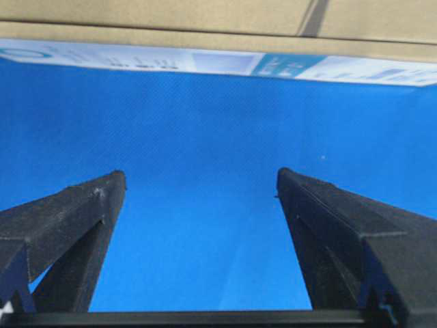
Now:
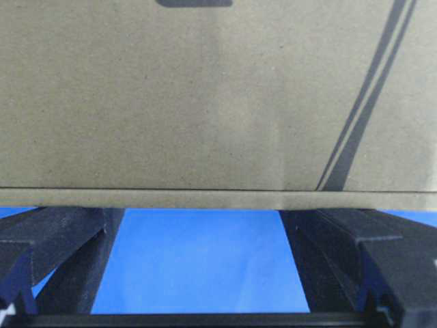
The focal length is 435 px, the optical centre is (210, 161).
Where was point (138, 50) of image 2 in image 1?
out of view
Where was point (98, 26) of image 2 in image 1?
out of view
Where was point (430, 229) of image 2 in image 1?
on the gripper
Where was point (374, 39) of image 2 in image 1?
out of view
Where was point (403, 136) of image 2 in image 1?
out of view
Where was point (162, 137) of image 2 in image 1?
out of view
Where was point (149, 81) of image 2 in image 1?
out of view
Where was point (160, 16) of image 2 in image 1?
out of view
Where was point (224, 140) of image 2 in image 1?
out of view
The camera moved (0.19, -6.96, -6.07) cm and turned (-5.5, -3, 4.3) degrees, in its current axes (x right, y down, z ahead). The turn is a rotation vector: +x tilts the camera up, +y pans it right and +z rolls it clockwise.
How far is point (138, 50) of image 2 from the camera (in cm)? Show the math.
Same point in image 1: out of view, so can't triangulate
Depth: about 10.3 cm
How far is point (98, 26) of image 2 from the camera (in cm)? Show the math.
Same point in image 1: out of view, so can't triangulate
Depth: about 10.1 cm
